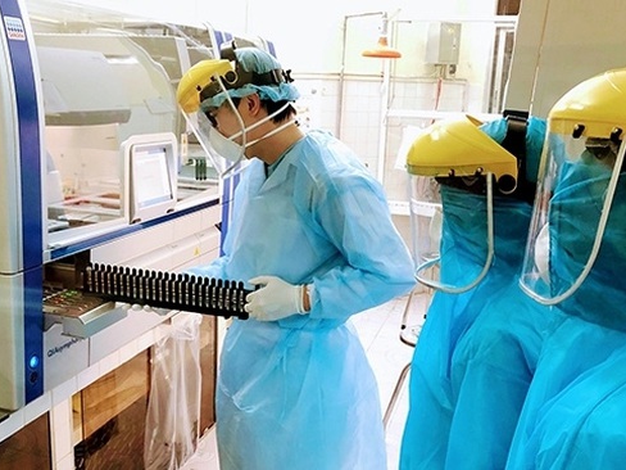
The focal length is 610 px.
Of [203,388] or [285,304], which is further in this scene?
[203,388]

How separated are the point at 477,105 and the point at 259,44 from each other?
93.7 inches

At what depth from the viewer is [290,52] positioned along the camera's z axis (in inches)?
167

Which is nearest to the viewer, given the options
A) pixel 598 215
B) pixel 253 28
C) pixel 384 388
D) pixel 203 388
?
pixel 598 215

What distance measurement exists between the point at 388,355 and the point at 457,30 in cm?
225

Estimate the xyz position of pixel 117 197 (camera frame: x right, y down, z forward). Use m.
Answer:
(-0.55, -0.11, 1.70)

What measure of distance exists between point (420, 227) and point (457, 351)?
286 millimetres

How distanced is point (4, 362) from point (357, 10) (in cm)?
371

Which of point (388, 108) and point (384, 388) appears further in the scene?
point (388, 108)

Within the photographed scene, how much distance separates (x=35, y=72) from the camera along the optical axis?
114cm

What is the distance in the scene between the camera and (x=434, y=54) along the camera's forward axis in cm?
425

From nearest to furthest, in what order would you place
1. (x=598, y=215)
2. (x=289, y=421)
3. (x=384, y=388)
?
(x=598, y=215)
(x=289, y=421)
(x=384, y=388)

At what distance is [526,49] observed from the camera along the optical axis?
1.32m

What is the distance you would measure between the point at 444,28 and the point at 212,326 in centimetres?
280

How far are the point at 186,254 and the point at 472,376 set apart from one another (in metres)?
1.14

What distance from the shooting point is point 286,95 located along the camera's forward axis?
144 cm

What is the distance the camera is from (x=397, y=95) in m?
4.48

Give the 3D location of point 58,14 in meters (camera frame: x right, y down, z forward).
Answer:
(-0.70, -0.60, 1.64)

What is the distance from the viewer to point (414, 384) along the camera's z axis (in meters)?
1.08

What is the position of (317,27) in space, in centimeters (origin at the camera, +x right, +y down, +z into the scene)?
(3, -142, 422)

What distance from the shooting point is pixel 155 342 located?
191 centimetres

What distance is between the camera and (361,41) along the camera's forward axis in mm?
4337

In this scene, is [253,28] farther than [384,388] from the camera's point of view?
Yes
